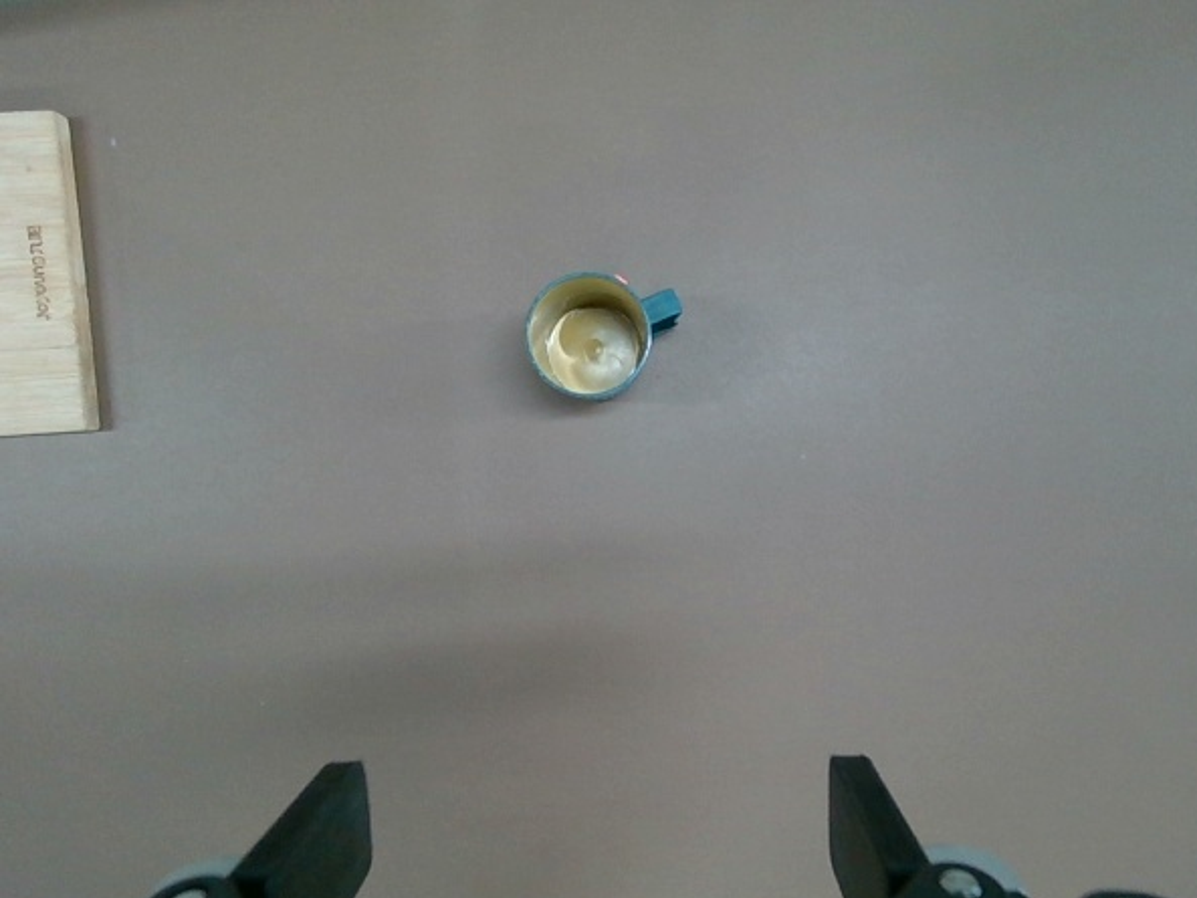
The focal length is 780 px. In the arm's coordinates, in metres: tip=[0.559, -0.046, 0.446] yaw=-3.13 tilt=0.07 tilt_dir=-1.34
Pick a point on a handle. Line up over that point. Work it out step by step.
Handle: pixel (661, 307)
Spot straight below the gripper: (641, 537)
Error right in the image ≈ 0.017 m
Error up in the image ≈ 0.169 m
Image right, in the arm's axes = (cos(yaw), sin(yaw)) = (cos(-3.13), sin(-3.13)) = (-1.000, -0.012)
Image up, in the arm's axes = (-sin(yaw), cos(yaw)) = (0.012, -1.000)
Move = error right × image right + error up × image up = 0.017 × (-1.000, -0.012) + 0.169 × (0.012, -1.000) = (-0.015, -0.169) m
New position = tip + move = (0.559, -0.046) + (-0.015, -0.169) = (0.544, -0.215) m
Length of the move = √((-0.015)² + (-0.169)²) = 0.170 m
Lined up to begin with (within 0.02 m)? 0.170 ≥ 0.02, so no
